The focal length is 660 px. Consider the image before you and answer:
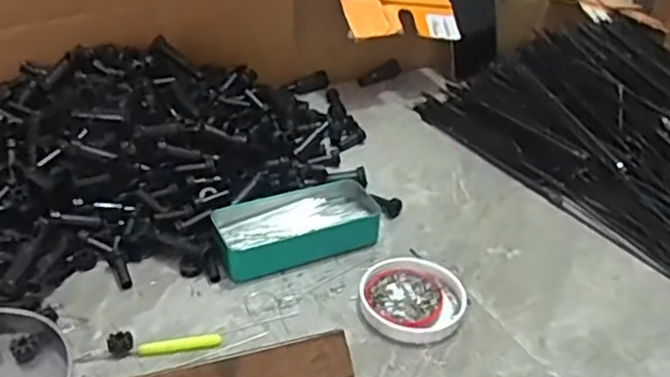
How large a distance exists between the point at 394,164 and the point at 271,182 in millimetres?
162

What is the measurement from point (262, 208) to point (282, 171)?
0.216 ft

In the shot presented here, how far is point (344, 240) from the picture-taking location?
25.07 inches

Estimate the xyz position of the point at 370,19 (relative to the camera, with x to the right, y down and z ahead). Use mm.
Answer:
(45, -213, 840)

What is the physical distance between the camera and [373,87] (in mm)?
963

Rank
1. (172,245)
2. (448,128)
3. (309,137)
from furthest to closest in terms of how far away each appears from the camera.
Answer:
(448,128) > (309,137) > (172,245)

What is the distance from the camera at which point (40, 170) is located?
65.5 centimetres

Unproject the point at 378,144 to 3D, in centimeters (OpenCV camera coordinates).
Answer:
(5.2, -5.2, 78.8)

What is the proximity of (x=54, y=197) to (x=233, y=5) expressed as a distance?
0.351 m

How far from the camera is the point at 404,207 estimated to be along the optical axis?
2.305 feet

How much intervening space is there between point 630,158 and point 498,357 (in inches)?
12.58

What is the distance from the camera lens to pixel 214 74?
32.25 inches

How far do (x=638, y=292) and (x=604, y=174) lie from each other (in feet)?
0.506

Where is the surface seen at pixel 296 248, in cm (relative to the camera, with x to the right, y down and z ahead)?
(-3.5, 5.7, 61.4)

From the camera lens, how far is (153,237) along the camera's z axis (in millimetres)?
609

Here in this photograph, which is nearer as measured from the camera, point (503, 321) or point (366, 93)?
point (503, 321)

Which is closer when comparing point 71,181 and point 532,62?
point 71,181

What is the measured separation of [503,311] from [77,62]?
0.527 m

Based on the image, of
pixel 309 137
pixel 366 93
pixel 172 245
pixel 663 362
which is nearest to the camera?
pixel 663 362

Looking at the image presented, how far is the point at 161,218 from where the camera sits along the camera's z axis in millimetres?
620

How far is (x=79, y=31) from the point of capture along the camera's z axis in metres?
0.782

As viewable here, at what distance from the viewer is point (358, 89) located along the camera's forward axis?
95.2 centimetres
